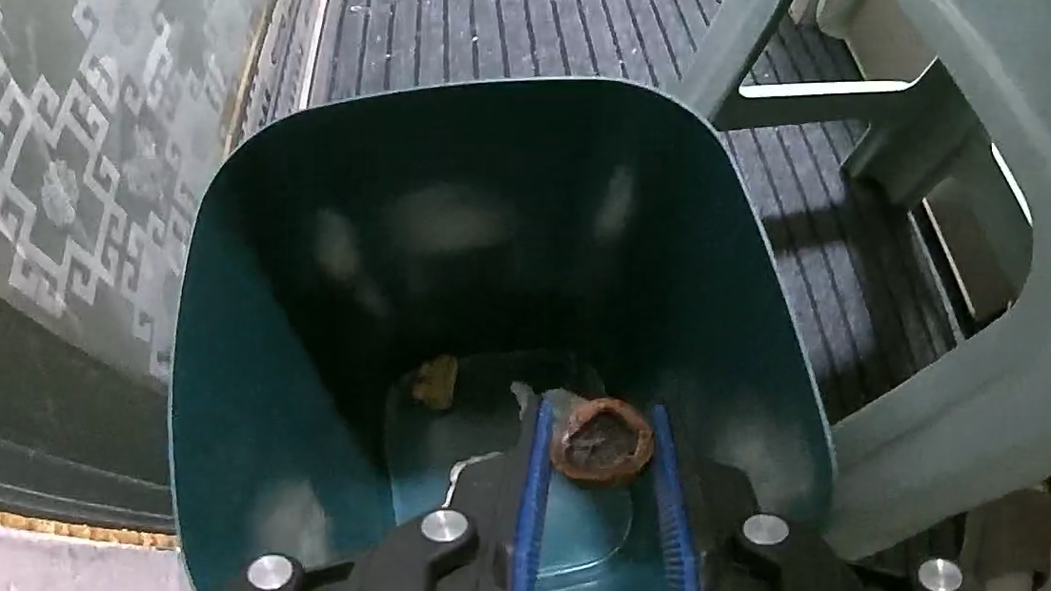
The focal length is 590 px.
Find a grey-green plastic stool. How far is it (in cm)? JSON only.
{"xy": [1036, 132], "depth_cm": 13.3}
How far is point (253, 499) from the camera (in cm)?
19.9
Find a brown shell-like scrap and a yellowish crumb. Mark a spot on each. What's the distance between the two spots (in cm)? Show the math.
Brown shell-like scrap: pixel (604, 439), depth ≈ 12.1 cm
Yellowish crumb: pixel (435, 380), depth ≈ 44.3 cm
Gap across the image ≈ 14.0 cm
Depth gap = 44.3 - 12.1 = 32.2 cm
Total distance = √(gap across the image² + depth gap²) = √(14.0² + 32.2²) = 35.1 cm
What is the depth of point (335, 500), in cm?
30.0
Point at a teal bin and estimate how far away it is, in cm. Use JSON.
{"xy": [474, 247], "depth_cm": 32.6}
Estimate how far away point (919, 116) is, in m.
0.498
